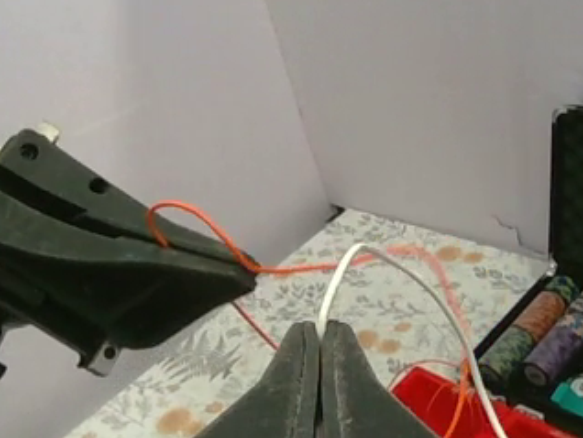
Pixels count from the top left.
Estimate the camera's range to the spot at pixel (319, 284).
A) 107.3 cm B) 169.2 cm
A
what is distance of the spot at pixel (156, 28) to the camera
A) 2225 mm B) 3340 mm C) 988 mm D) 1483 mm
C
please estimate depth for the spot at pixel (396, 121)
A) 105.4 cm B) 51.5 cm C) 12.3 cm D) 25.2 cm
A
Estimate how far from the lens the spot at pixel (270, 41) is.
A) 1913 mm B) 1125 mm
B
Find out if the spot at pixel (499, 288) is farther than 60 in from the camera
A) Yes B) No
B
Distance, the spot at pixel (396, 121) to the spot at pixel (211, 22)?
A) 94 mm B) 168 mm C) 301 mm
C
